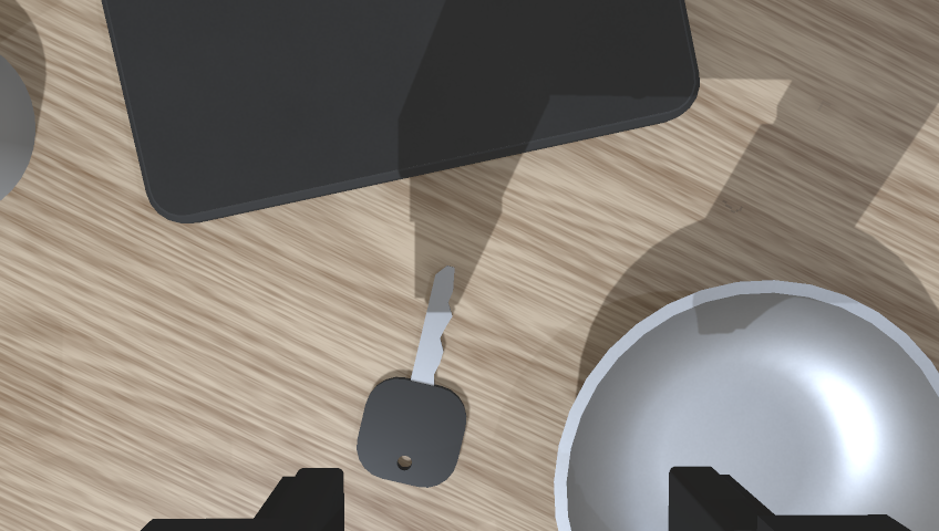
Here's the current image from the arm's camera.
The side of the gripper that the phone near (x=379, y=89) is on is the left.
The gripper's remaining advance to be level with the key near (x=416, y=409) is 6 cm.
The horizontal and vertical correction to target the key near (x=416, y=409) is 2 cm left and 1 cm up.
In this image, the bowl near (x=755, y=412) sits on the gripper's right.
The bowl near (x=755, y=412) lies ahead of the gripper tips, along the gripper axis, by 6 cm.
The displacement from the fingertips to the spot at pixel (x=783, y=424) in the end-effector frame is 8 cm right, 0 cm up and 6 cm forward.
